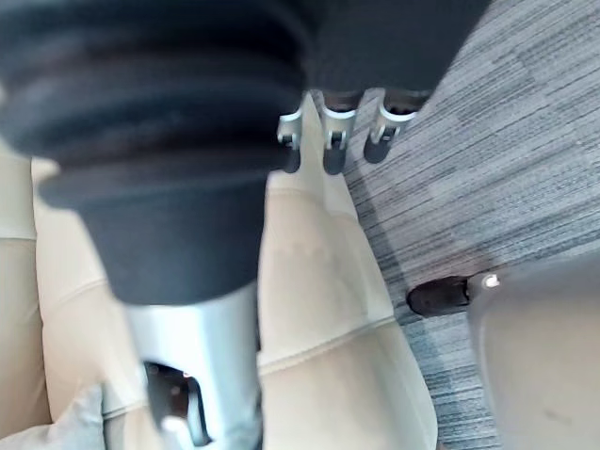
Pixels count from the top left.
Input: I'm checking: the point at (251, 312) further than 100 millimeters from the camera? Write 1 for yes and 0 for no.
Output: 0
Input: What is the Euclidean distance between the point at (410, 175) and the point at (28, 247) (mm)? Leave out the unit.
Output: 813
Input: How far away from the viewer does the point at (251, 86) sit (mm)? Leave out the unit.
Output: 51
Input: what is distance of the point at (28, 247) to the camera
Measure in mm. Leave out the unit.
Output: 582
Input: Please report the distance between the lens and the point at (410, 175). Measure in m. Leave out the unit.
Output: 0.586
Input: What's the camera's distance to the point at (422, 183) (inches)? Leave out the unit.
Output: 22.5
